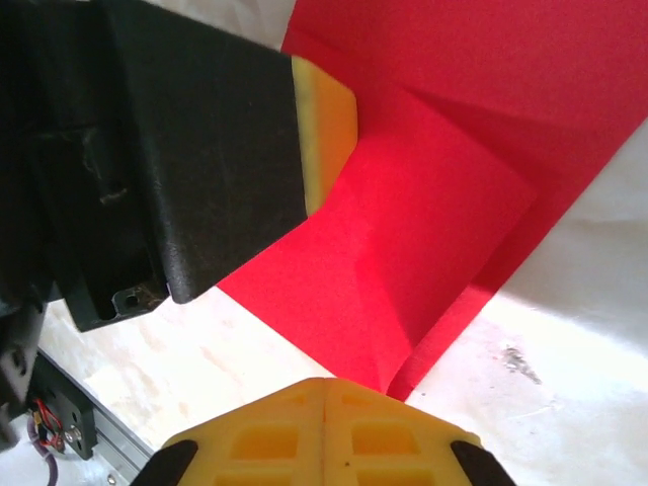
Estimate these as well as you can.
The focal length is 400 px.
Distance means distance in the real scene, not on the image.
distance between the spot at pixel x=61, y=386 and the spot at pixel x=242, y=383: 0.218 meters.
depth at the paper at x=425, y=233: 0.118 meters.
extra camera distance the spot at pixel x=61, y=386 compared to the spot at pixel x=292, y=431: 0.244 meters.
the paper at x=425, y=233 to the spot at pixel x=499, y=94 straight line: 0.042 meters.
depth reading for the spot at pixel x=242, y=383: 0.187 meters.
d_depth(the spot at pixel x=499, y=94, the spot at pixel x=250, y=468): 0.040 meters.
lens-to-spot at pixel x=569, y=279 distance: 0.102 meters.
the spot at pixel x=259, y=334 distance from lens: 0.172 meters.
